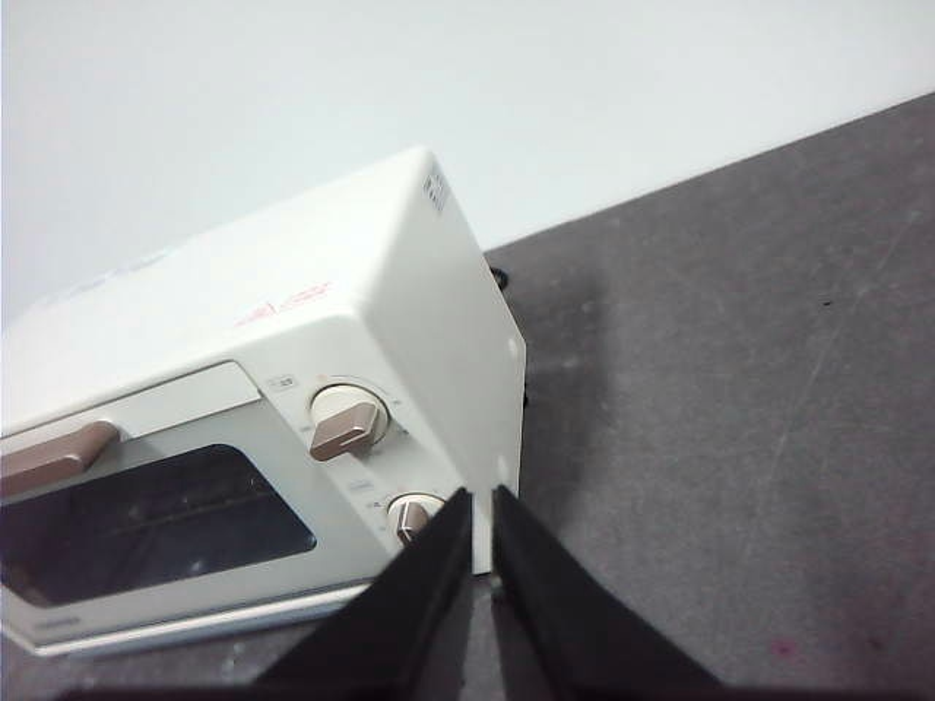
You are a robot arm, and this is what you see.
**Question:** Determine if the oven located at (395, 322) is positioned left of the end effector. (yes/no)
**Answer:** Yes.

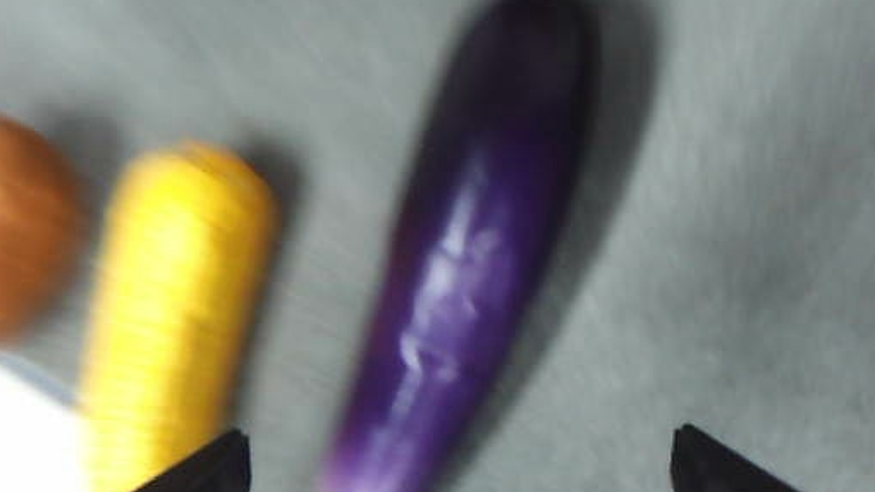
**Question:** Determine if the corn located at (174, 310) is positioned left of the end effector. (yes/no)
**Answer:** Yes.

